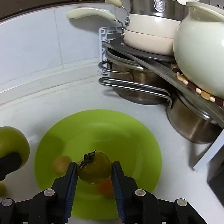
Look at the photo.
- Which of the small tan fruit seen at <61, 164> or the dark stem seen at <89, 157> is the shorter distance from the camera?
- The dark stem
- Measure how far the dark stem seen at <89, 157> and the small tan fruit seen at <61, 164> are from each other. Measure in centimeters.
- 12.4 cm
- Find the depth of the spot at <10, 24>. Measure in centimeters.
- 25.5 cm
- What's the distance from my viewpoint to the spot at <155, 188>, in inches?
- 8.0 in
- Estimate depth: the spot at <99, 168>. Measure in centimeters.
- 10.1 cm
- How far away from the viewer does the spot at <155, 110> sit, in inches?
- 13.9 in
